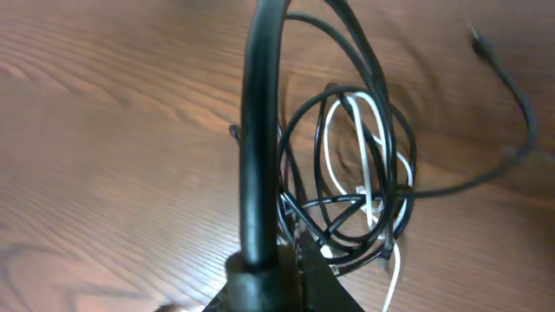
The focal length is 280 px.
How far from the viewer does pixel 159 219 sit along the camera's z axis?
29.3 centimetres

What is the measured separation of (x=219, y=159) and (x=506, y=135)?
25.4cm

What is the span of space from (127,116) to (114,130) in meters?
0.02

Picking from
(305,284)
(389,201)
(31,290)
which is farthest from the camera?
(31,290)

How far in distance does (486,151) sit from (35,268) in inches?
18.82

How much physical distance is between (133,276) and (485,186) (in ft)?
1.11

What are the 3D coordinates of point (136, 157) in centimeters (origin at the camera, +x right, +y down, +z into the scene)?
(-15.5, 0.3, 31.4)

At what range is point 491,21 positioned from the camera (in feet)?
0.81

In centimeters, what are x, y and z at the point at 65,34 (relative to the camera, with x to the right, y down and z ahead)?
(-28.4, -16.3, 37.8)

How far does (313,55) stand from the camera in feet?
0.93

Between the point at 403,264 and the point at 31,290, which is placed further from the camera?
the point at 31,290

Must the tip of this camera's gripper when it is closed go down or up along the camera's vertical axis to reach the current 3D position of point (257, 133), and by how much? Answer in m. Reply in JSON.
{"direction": "up", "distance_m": 0.039}

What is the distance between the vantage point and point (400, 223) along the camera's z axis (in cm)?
23.1

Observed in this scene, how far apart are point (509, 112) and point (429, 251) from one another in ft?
0.44

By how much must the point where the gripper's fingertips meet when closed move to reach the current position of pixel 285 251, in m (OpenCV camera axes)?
(0.003, -0.013, -0.032)

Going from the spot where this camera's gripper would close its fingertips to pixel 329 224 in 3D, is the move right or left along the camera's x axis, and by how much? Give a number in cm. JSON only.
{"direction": "right", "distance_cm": 4.8}

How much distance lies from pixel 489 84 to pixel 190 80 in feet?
0.95

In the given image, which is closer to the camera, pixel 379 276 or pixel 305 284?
pixel 305 284

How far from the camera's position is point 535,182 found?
21.9cm

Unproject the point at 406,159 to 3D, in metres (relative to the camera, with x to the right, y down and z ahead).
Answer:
(0.114, 0.004, 0.245)

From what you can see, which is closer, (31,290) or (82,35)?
(31,290)

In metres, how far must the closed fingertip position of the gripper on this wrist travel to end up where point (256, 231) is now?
0.04

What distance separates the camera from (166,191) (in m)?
0.30

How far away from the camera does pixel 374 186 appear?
0.25 m

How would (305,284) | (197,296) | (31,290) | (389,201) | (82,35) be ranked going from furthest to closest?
(82,35) → (31,290) → (197,296) → (389,201) → (305,284)

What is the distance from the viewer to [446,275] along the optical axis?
22.2cm

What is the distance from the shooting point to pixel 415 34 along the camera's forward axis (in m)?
0.26
